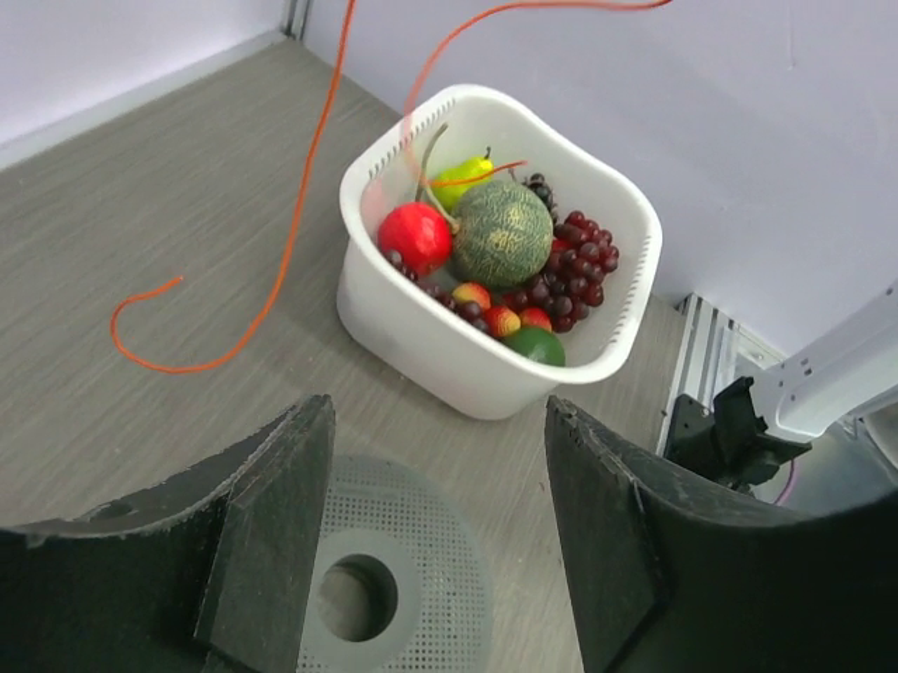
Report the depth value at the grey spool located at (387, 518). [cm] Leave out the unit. 40.3
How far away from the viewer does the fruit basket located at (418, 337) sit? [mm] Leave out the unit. 478
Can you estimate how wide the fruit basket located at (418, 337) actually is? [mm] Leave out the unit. 291
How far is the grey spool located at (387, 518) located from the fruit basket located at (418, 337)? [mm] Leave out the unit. 153
